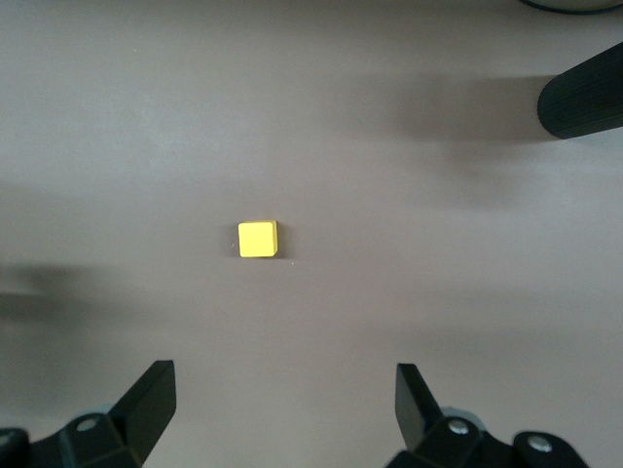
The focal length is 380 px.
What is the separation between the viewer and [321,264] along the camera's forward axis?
59.8cm

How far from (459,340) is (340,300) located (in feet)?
0.671

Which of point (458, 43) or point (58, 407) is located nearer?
point (458, 43)

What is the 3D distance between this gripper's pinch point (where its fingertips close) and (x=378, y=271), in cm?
44.7

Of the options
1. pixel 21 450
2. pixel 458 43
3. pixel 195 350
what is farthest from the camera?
pixel 195 350

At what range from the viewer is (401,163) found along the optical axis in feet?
1.895

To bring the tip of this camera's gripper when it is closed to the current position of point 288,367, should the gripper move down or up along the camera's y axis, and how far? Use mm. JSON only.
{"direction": "down", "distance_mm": 156}

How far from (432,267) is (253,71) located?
40.9 cm

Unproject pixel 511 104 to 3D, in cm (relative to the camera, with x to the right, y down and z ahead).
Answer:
(29.8, -19.7, 56.3)

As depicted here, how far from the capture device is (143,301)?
613mm

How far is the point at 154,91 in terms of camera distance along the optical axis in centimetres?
57.5

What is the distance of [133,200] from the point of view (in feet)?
1.951

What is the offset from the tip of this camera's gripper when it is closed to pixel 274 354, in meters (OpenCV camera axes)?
(-0.055, 0.135, 0.453)

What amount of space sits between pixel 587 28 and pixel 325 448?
0.768m

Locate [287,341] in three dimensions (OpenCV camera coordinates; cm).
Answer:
(-4.3, 17.3, 61.4)

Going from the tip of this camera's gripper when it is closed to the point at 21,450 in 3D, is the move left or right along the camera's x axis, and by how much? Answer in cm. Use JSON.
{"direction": "left", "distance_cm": 6.9}

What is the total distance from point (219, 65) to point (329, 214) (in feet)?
0.924

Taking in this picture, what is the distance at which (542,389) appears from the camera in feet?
2.003

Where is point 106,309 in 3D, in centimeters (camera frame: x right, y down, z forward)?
(-34.1, 12.2, 61.6)

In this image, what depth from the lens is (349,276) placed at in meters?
0.599

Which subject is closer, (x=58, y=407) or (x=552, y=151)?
(x=552, y=151)

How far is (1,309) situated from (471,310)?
77.2cm

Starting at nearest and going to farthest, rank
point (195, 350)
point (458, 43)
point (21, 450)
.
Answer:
point (21, 450)
point (458, 43)
point (195, 350)

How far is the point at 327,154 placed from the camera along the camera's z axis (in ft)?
1.901

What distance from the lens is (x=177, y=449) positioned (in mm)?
641

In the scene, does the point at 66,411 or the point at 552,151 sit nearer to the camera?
the point at 552,151
